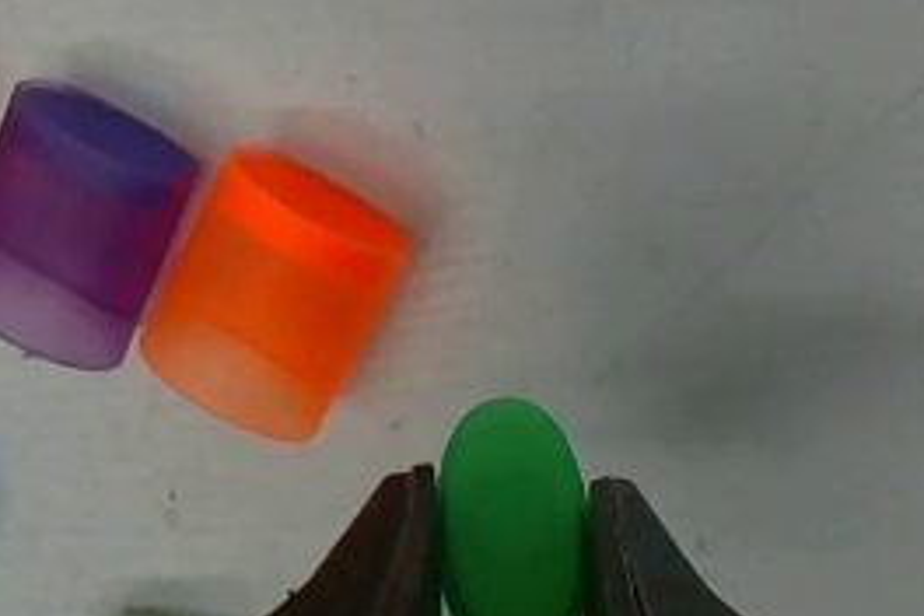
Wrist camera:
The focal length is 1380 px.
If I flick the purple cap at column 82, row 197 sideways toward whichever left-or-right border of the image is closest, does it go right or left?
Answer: Left
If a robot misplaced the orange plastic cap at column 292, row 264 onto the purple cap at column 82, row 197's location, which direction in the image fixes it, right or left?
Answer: Right
